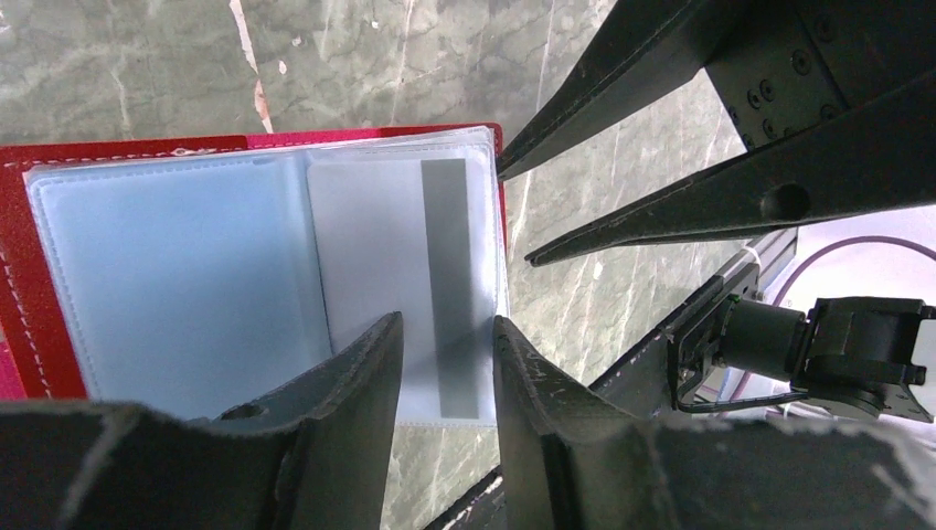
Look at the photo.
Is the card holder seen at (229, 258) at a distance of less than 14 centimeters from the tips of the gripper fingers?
yes
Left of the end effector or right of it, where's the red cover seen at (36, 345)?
left
